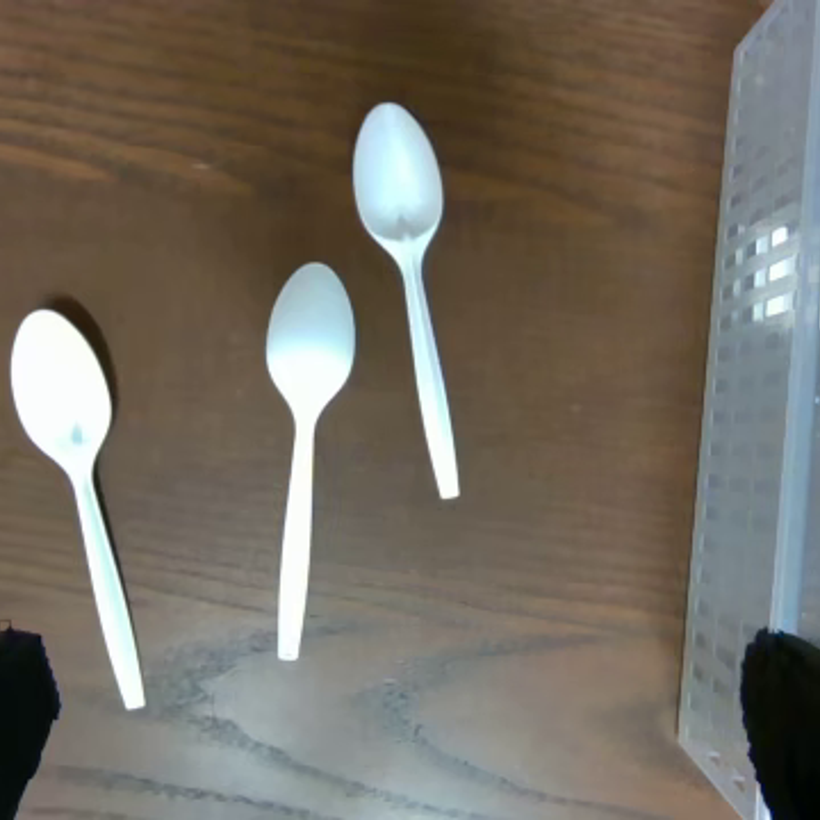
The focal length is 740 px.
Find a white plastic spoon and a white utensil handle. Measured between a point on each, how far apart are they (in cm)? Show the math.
White plastic spoon: pixel (308, 333), depth ≈ 31.5 cm
White utensil handle: pixel (117, 627), depth ≈ 30.9 cm
Offset in the image plane ≈ 14.7 cm
Depth offset = 31.5 − 30.9 = 0.6 cm
Straight-line distance = √(offset in the image plane² + depth offset²) = √(14.7² + 0.6²) = 14.7 cm
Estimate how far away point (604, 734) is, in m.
0.322
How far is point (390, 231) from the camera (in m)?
0.316
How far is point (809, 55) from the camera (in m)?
0.257
